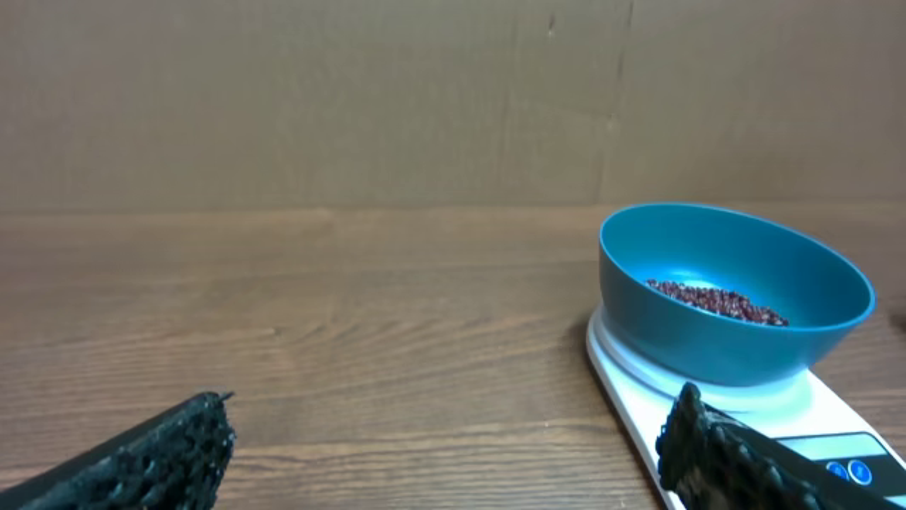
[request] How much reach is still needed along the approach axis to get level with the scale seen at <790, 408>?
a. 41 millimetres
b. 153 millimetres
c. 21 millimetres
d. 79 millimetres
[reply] b
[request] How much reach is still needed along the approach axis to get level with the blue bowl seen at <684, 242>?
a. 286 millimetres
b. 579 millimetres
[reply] a
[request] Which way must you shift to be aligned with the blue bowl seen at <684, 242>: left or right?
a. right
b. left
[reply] a
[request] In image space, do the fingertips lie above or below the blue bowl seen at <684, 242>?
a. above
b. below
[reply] b
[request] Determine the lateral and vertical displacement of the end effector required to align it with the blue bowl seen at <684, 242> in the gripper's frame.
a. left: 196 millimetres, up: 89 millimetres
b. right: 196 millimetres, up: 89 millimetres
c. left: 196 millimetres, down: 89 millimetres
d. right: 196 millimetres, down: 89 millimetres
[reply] d
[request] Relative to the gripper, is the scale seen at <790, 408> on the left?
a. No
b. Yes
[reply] a
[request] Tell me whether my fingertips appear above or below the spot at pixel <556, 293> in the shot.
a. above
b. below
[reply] b
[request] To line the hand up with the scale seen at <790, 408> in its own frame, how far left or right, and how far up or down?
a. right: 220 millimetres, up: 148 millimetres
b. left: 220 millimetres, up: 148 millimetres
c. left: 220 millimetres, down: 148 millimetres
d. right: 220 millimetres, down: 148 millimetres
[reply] d
